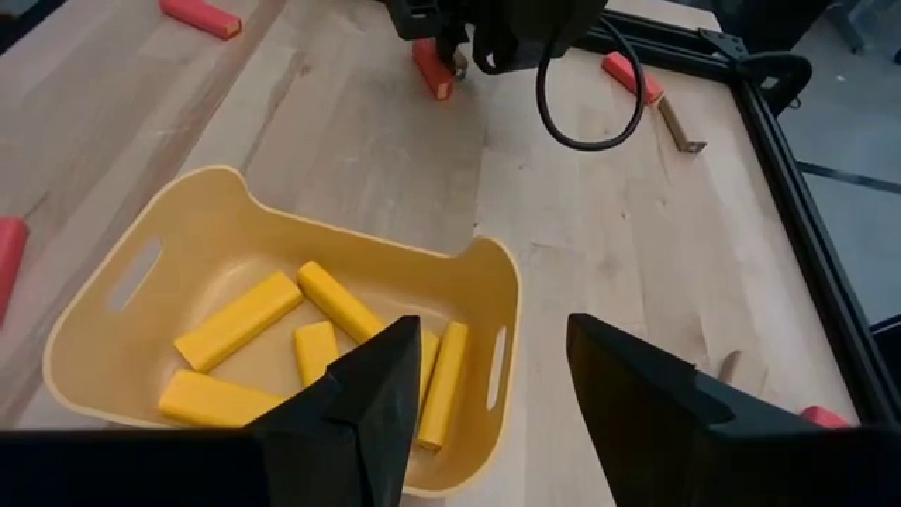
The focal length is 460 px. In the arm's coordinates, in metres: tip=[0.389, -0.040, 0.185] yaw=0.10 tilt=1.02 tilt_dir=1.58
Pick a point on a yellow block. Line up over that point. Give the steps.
Yellow block: pixel (271, 300)
Spot straight below the gripper: (422, 482)
Error right in the image ~ -0.100 m
Error up in the image ~ 0.096 m
Image right, in the arm's axes = (cos(yaw), sin(yaw)) = (cos(0.10), sin(0.10)) = (0.995, 0.100)
Image up, in the arm's axes = (-sin(yaw), cos(yaw)) = (-0.100, 0.995)
Move = error right * image right + error up * image up = -0.100 * (0.995, 0.100) + 0.096 * (-0.100, 0.995) = (-0.109, 0.086) m
Target = tip + move = (0.389, -0.040) + (-0.109, 0.086) = (0.280, 0.046) m
Distance to move = sqrt((-0.109)**2 + 0.086**2) = 0.139 m
Already lined up (within 0.02 m)? 0.139 >= 0.02, so no
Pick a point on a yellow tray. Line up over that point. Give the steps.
Yellow tray: pixel (204, 241)
Spot straight below the gripper: (422, 482)
Error right in the image ~ -0.141 m
Error up in the image ~ 0.123 m
Image right, in the arm's axes = (cos(yaw), sin(yaw)) = (cos(0.10), sin(0.10)) = (0.995, 0.100)
Image up, in the arm's axes = (-sin(yaw), cos(yaw)) = (-0.100, 0.995)
Move = error right * image right + error up * image up = -0.141 * (0.995, 0.100) + 0.123 * (-0.100, 0.995) = (-0.153, 0.108) m
Target = tip + move = (0.389, -0.040) + (-0.153, 0.108) = (0.236, 0.068) m
Distance to move = sqrt((-0.153)**2 + 0.108**2) = 0.187 m
Already lined up (within 0.02 m)? 0.187 >= 0.02, so no
